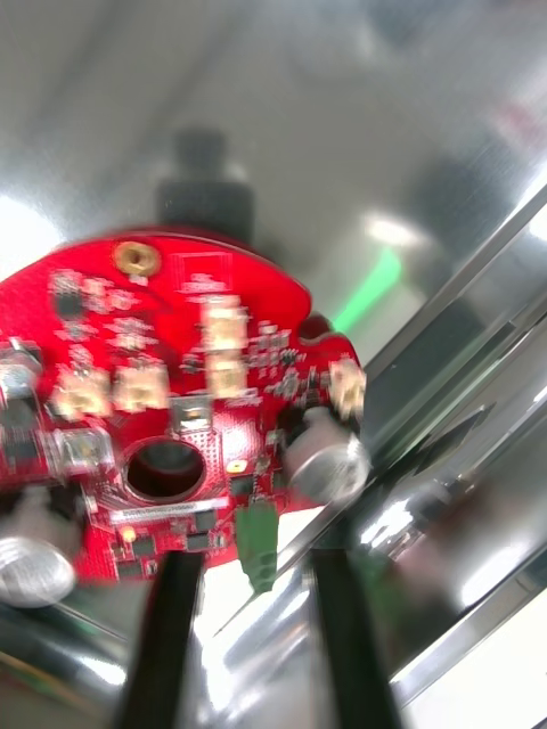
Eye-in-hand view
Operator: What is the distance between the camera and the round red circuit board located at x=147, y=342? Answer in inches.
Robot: Approx. 3.4in.
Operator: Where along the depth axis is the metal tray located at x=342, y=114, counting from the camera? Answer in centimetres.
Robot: Approx. 9.0cm.
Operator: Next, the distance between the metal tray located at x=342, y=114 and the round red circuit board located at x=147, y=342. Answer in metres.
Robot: Approx. 0.060m.
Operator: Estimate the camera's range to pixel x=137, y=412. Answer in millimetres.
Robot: Approx. 92mm.
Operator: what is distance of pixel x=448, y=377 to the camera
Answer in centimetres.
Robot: Approx. 11.2cm.
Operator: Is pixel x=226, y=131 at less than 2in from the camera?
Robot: Nope.
